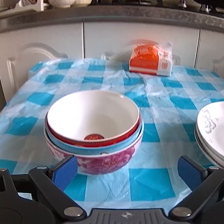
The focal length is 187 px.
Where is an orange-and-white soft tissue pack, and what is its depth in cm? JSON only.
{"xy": [151, 60], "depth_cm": 53.1}
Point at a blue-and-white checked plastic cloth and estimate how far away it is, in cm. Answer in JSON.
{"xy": [153, 180], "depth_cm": 23.4}
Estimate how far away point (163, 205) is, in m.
0.202
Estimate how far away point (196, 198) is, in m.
0.066
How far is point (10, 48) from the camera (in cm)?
58.8
